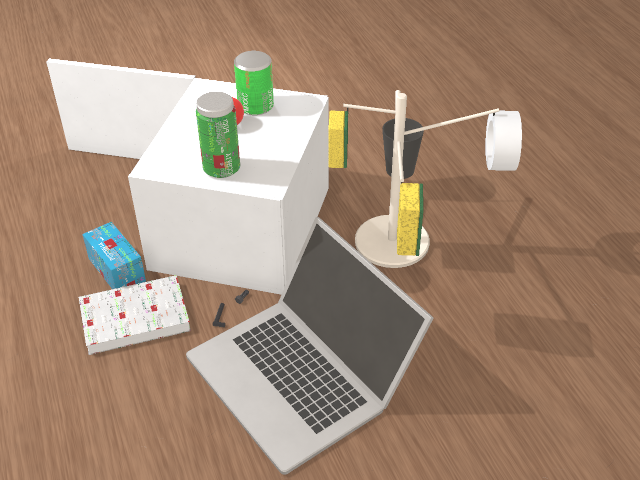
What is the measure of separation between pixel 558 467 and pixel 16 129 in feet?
4.92

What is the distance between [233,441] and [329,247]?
38.6cm

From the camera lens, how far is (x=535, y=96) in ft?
7.33

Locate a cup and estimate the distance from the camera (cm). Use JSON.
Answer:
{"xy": [408, 148], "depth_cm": 182.7}

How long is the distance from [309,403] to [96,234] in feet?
1.90

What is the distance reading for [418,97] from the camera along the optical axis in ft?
7.33

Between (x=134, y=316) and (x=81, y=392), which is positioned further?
(x=134, y=316)

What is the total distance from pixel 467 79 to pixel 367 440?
46.18 inches

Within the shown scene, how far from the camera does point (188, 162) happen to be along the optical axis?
1639 mm

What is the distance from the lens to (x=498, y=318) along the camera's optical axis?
1668mm

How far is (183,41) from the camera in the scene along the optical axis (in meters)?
2.46

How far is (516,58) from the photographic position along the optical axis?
93.47 inches

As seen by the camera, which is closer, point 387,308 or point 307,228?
point 387,308

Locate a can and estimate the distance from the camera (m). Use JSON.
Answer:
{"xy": [254, 82], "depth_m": 1.696}

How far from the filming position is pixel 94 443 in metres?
1.47

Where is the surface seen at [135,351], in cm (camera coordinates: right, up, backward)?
(-34.4, -20.8, -161.4)

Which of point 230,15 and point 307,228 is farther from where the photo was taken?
point 230,15

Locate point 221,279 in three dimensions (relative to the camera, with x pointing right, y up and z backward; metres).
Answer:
(-0.198, -0.079, -1.735)

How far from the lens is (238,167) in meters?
1.61
